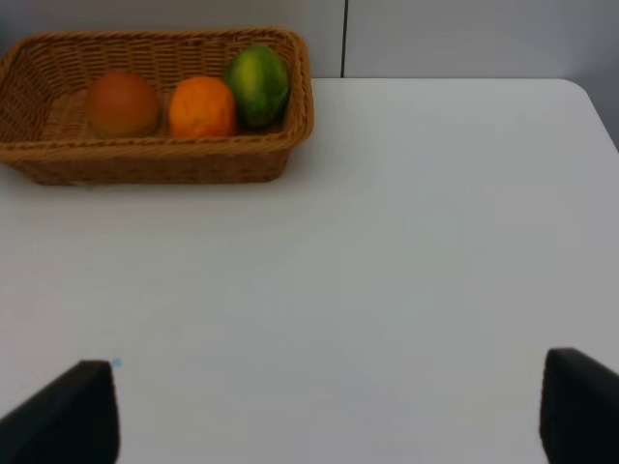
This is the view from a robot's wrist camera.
How far in front of the end effector tip, along its axis, is the tan basket at column 154, row 159?
Answer:
38.2 cm
If I wanted my jaws lined up with the tan basket at column 154, row 159, how far would I slide sideways?
Answer:
13.3 cm to the left
